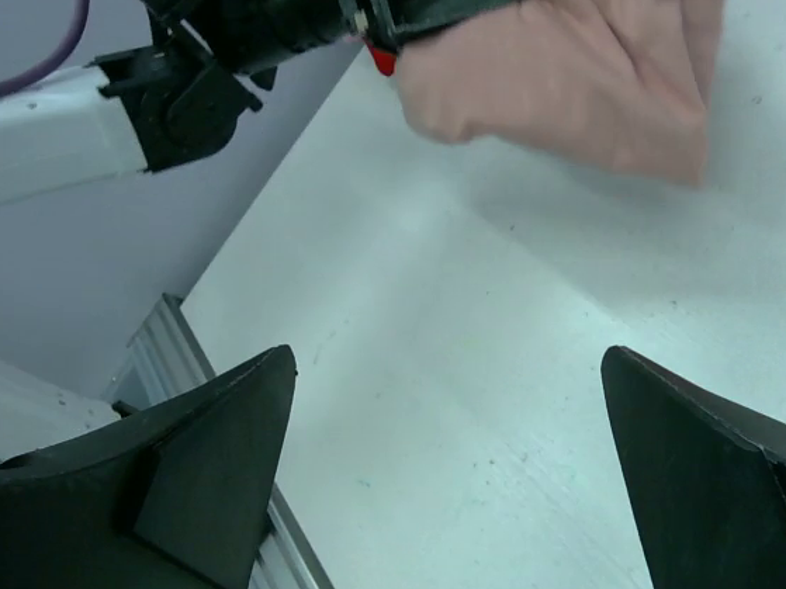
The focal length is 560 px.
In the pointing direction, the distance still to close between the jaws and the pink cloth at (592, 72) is 0.198 m.
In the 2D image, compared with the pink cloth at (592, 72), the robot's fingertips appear lower.
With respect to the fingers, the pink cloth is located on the right.
